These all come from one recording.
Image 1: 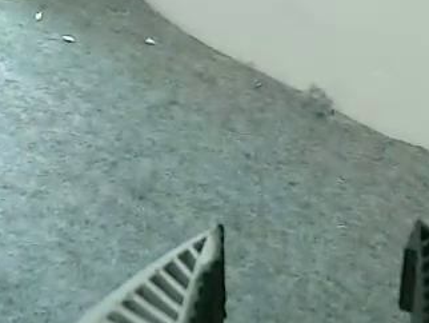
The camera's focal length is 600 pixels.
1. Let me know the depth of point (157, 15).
Roughly 56.3cm from the viewpoint.
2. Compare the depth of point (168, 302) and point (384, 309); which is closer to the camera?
Point (168, 302), I think.
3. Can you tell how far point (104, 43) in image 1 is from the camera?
About 50.0cm from the camera.
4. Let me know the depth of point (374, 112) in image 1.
About 48.4cm.
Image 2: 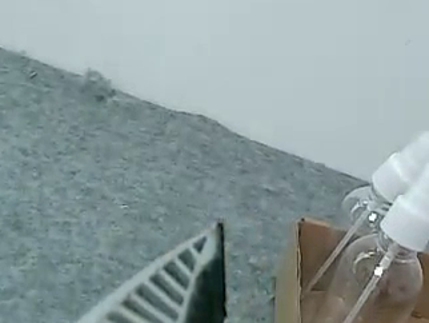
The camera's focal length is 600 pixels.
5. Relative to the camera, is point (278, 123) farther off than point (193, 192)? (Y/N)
Y
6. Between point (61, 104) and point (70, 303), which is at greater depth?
point (61, 104)
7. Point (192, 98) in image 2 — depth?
Its depth is about 53.0cm.
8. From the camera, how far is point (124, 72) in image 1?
Around 46.7cm.
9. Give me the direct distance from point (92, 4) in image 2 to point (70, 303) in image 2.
Just about 27.0cm.
